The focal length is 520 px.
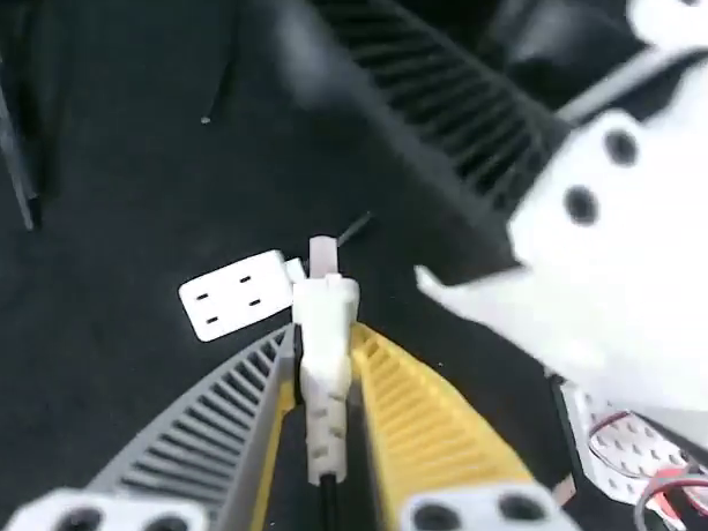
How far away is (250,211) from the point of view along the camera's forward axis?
272 millimetres

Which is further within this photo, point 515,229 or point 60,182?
point 60,182

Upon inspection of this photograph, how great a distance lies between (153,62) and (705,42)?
259 mm

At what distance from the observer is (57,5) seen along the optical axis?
27.2 cm

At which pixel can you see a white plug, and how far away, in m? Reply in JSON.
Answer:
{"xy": [326, 316], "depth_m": 0.125}

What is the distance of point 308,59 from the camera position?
0.275 meters

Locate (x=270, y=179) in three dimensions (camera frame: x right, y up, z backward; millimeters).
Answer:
(-44, 45, -273)

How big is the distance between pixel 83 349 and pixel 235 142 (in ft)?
0.434

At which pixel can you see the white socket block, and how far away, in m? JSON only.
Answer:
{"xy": [233, 294], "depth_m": 0.254}

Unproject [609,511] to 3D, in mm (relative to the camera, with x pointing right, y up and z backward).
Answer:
(129, -125, -273)

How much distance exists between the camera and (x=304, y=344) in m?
0.124

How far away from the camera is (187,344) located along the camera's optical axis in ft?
0.884

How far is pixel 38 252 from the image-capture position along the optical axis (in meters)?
0.268

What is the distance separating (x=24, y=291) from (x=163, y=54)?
0.143m

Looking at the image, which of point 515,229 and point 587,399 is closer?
point 515,229

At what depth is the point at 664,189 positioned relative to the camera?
0.230ft

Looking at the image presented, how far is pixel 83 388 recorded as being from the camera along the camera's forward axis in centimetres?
26.7

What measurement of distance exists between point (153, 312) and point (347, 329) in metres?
0.176
